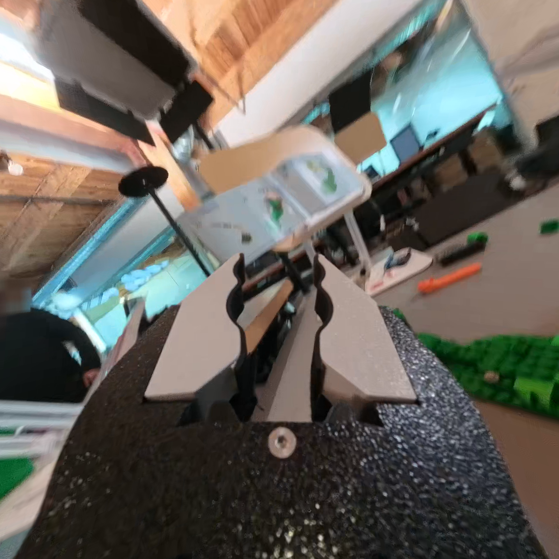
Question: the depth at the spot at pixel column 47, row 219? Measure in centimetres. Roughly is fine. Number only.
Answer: 352

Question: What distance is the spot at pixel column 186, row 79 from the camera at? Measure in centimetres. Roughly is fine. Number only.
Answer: 59

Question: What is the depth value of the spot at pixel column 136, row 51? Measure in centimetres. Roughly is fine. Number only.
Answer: 48

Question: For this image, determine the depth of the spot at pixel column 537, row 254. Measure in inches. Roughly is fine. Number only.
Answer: 10

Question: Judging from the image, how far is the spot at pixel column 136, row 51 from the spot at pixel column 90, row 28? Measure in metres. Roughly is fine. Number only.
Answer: 0.09

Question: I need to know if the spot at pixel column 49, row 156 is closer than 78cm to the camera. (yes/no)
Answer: No.

